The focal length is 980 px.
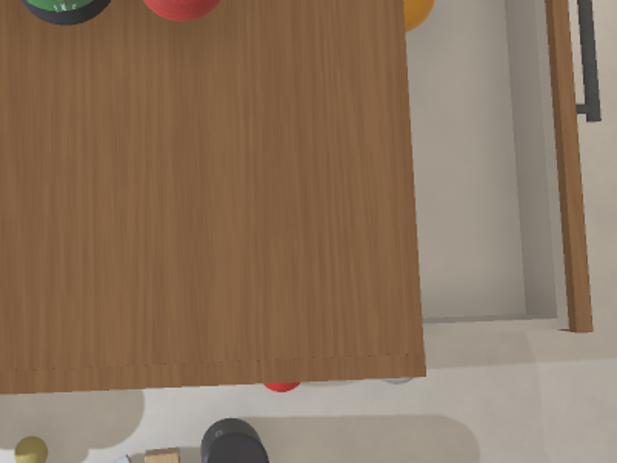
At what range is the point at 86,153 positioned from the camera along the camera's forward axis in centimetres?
68.3

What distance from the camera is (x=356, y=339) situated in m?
0.704

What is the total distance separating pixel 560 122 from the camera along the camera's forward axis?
75.0 cm

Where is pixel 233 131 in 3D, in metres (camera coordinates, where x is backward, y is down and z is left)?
(-0.697, -0.071, 0.054)

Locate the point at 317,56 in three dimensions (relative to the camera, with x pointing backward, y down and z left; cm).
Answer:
(-70.7, -12.7, -0.7)

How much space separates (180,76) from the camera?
69.3 centimetres

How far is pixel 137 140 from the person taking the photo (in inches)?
27.08

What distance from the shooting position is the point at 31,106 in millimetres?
679

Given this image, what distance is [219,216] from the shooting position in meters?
0.694

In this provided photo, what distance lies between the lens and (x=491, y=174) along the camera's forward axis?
82.4cm

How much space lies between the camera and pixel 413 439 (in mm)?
1243
